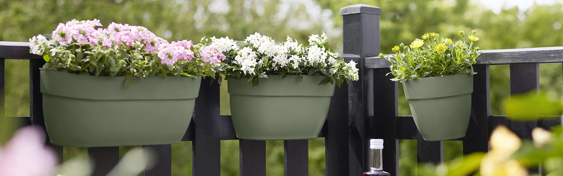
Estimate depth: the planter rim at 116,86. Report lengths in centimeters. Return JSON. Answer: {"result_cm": 175.0}
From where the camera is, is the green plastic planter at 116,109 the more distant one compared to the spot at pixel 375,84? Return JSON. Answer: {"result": false}
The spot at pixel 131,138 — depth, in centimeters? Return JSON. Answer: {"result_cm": 181.4}
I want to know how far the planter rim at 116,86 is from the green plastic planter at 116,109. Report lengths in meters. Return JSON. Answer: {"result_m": 0.069}
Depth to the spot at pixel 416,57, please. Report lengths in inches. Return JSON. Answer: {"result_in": 81.1}
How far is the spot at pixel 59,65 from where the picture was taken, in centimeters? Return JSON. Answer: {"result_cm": 167.4}
